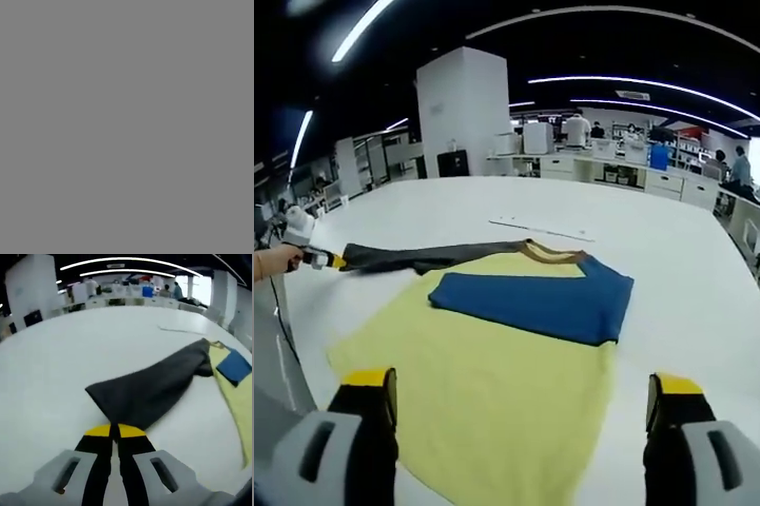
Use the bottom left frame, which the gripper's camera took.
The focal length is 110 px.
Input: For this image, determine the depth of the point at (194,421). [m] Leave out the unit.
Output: 0.149
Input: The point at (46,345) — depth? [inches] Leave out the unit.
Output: 15.2
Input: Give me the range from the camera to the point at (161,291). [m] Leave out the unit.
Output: 3.008
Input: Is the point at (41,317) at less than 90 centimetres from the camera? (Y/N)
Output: N
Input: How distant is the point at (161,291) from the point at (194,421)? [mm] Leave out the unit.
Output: 4530
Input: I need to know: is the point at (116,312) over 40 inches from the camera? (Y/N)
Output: N
